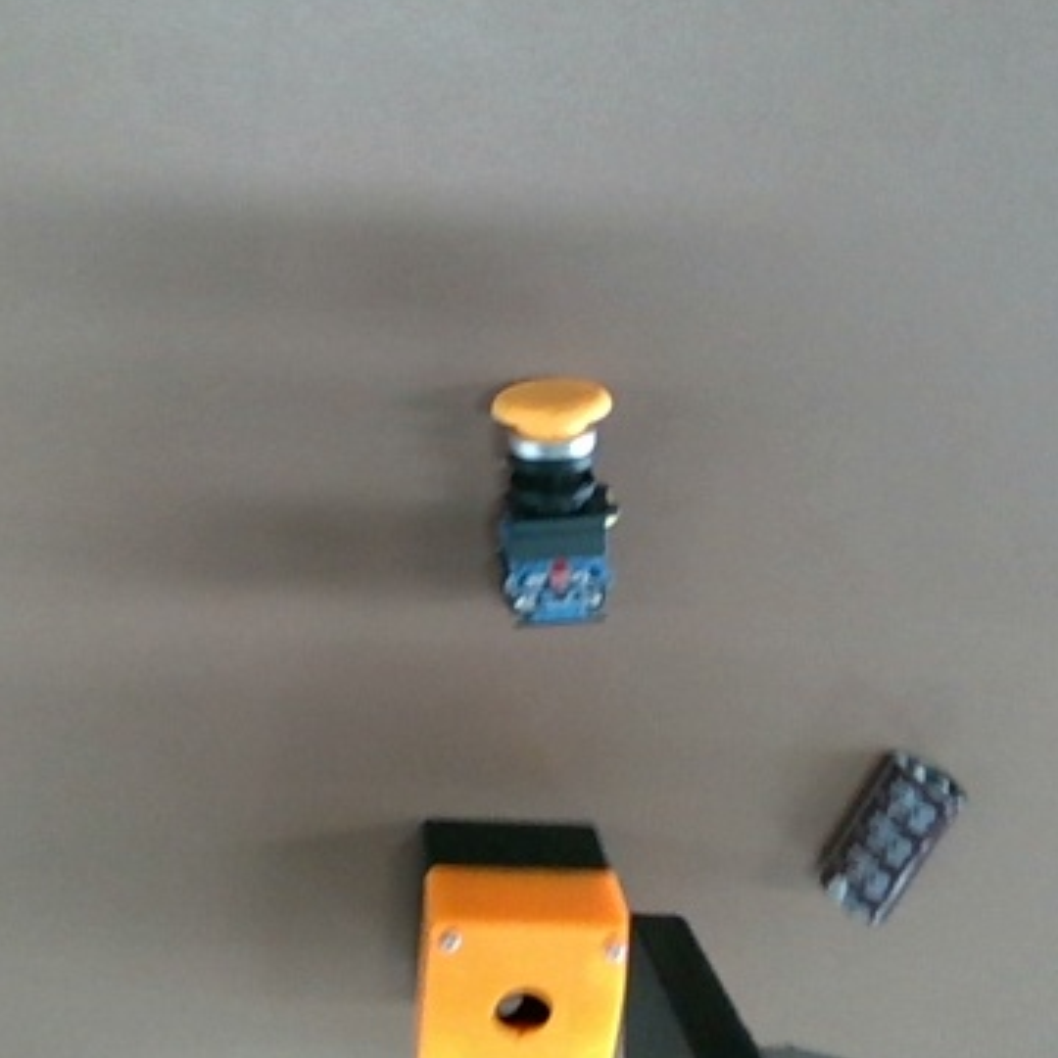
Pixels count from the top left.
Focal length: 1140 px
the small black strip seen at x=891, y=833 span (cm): 6.4
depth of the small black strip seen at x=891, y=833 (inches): 17.1
